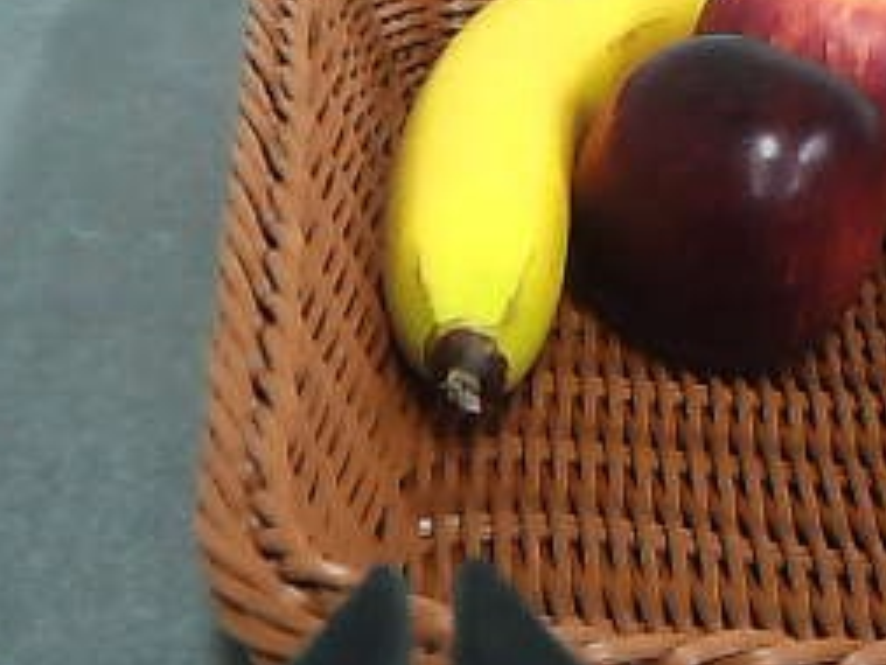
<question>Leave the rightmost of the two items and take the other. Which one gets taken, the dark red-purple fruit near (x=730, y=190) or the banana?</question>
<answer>The banana.</answer>
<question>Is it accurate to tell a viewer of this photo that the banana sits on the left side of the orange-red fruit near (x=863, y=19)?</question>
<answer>Yes.</answer>
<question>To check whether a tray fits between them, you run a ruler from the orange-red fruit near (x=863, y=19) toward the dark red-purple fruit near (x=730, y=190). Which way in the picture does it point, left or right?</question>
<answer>Left.</answer>
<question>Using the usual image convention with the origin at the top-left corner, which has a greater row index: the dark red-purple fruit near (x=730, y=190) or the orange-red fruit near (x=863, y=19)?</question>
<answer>The dark red-purple fruit.</answer>
